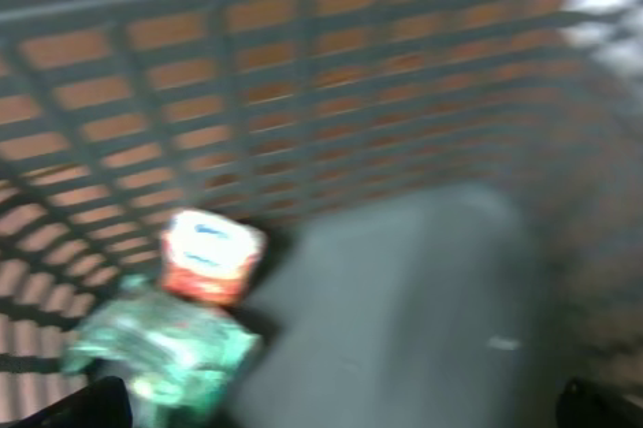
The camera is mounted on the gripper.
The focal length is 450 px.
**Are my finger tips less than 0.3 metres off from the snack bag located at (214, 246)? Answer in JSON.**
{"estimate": true}

